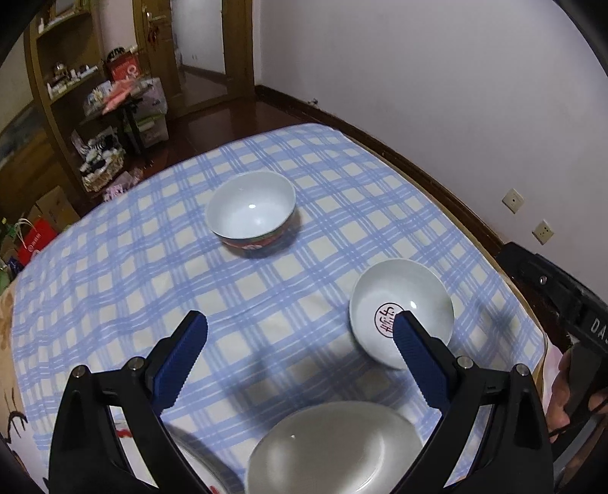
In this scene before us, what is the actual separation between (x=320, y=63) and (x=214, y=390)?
1597mm

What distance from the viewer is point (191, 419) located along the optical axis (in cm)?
17.2

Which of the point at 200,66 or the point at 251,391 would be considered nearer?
the point at 251,391

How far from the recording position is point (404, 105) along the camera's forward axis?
2.968 ft

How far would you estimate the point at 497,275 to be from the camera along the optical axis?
0.959 ft

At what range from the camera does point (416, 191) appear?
39.0 centimetres

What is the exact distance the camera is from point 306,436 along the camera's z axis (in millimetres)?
129

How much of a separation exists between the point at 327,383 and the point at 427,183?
1102 millimetres

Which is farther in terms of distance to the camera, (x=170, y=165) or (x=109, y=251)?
(x=170, y=165)

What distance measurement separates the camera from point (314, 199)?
339mm

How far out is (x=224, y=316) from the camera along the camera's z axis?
23.5 centimetres

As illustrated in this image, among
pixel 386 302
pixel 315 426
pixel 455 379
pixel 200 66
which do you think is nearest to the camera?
pixel 455 379

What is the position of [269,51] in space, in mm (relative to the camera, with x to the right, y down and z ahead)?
(-267, -1570, 1378)

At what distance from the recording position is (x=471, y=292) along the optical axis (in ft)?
0.90

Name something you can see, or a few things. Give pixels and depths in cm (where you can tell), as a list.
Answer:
- red-sided bowl (251, 209): 31.7 cm
- large white bowl (335, 447)
- blue-checked tablecloth (113, 285): 24.4 cm
- plate (197, 467)
- red seal (384, 320): 24.1 cm

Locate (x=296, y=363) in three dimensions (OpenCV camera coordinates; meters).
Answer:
(-0.007, 0.117, 0.214)

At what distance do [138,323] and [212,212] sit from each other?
0.558ft

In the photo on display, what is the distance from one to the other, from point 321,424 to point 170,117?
2066 mm
